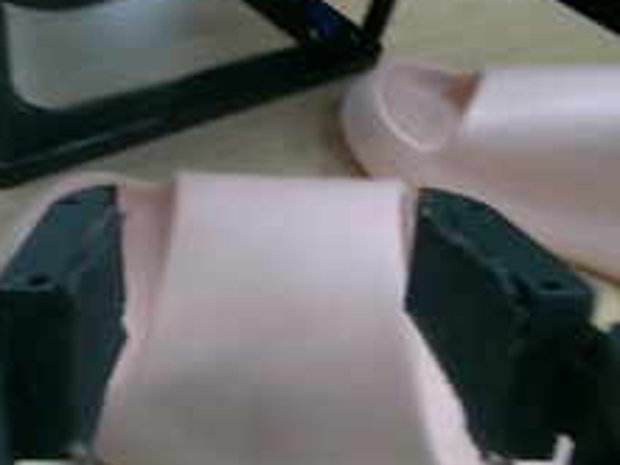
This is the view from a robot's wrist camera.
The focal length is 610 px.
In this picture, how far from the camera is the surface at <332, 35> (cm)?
Close to 40.0 centimetres.
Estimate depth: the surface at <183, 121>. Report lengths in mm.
It's roughly 307 millimetres from the lens.
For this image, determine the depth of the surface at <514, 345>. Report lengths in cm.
That's 8.2 centimetres.
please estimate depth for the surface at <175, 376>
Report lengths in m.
It's roughly 0.166 metres from the lens.
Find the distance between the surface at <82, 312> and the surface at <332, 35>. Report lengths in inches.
~13.9 inches
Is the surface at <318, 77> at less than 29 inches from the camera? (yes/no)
yes
